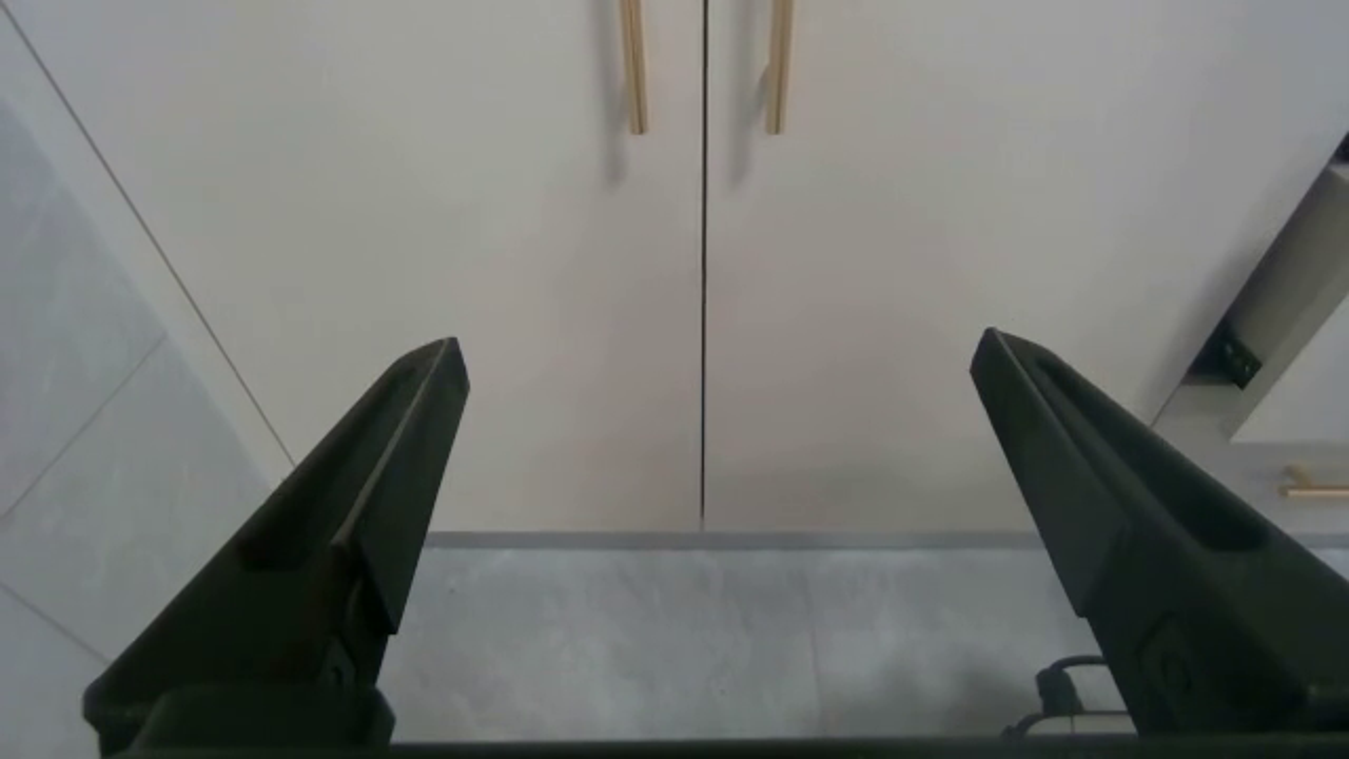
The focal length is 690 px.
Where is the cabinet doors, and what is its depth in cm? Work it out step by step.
Location: (949, 275)
Endpoints: (709, 266), (1253, 266)
Size in pixels = 1253 - 709 = 544 px
Real size: about 37.9 cm
Depth = focal length * real size / size in pixels = 690 * 37.9 / 544 = 48.1 cm
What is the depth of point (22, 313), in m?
0.41
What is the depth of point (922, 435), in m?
0.59
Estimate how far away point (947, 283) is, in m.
0.47
